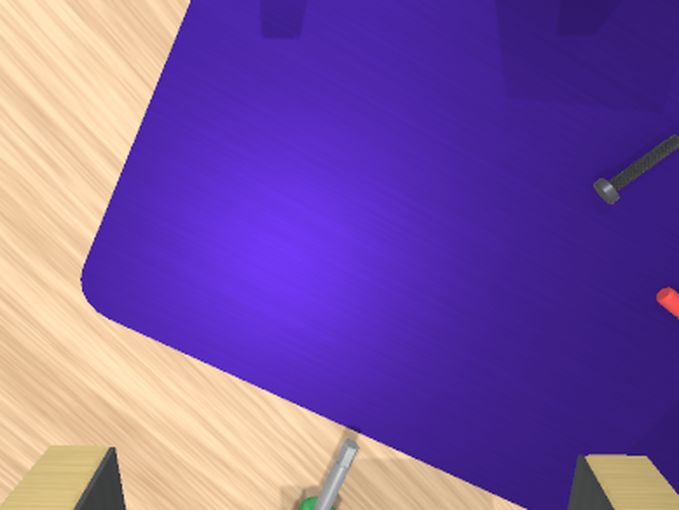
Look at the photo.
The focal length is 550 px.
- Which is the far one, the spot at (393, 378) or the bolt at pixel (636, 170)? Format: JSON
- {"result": "spot at (393, 378)"}
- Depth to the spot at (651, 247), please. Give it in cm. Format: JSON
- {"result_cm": 21.0}
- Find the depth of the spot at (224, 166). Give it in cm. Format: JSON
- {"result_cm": 19.9}
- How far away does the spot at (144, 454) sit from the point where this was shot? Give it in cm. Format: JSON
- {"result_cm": 24.9}
